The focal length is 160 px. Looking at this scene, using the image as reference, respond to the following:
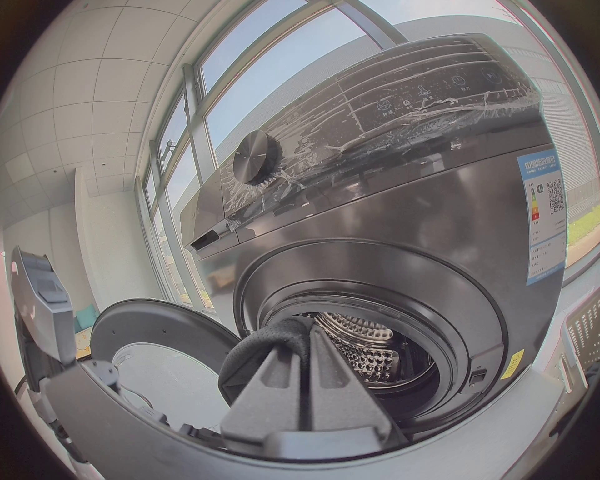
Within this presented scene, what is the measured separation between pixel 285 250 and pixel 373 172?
121 mm

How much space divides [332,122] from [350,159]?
0.124 ft

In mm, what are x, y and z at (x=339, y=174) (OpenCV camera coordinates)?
(31, -53, 124)

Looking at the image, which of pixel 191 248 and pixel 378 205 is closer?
pixel 378 205

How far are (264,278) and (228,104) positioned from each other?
5.148ft

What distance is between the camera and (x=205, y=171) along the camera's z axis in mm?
1185

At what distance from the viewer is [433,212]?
0.099 meters

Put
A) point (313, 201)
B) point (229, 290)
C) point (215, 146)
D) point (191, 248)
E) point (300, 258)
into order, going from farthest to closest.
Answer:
point (215, 146), point (191, 248), point (229, 290), point (300, 258), point (313, 201)

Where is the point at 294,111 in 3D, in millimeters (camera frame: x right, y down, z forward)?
(-6, -127, 135)

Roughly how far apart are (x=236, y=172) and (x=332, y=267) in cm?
14.8

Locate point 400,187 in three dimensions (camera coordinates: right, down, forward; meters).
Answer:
(0.075, -0.040, 0.106)

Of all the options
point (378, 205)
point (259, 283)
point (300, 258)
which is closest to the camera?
point (378, 205)

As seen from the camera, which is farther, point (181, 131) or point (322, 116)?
point (181, 131)

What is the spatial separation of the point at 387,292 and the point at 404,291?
0.62 inches

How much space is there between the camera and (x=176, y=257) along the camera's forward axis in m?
2.158

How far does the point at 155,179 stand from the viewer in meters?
2.036

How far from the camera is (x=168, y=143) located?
4.823 feet

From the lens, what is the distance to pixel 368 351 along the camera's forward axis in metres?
0.478

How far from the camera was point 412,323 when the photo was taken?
0.427 feet

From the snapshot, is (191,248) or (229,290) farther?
(191,248)

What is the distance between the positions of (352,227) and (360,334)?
545 mm

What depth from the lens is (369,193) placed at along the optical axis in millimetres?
119

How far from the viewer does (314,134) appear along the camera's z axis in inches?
4.94
